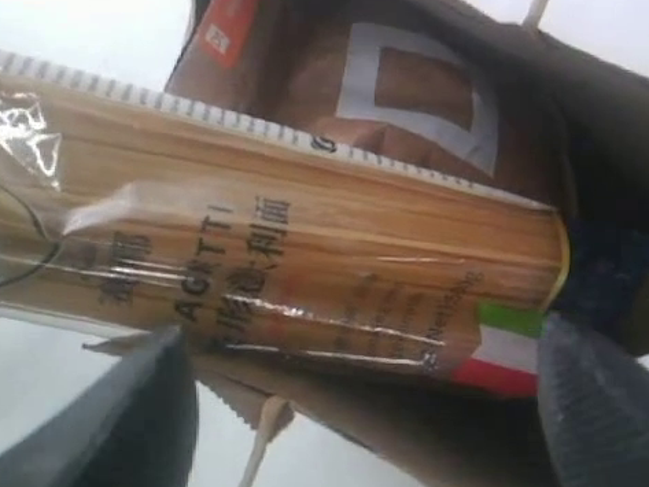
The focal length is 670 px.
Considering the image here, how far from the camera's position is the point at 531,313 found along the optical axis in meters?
0.161

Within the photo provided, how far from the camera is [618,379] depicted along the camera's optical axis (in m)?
0.090

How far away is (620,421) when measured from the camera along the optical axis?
8.3 centimetres

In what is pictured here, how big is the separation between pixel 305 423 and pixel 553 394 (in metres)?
0.356

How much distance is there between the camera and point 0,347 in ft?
1.539

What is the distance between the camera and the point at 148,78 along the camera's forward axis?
524mm

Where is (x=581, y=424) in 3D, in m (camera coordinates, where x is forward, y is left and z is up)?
(0.082, -0.031, -0.022)

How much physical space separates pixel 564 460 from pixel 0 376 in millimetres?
450

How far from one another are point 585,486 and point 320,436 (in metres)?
0.360

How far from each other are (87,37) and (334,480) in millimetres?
385

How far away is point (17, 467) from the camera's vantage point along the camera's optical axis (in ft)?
0.263

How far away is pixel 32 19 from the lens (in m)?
0.554

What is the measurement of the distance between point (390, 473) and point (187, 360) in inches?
13.21

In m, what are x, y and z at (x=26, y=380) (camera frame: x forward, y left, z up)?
(0.460, 0.193, -0.088)

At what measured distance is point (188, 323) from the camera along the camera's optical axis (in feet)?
0.490

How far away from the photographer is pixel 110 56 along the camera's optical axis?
0.534m

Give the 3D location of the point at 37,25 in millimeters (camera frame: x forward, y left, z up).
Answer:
(551, 233, 178)
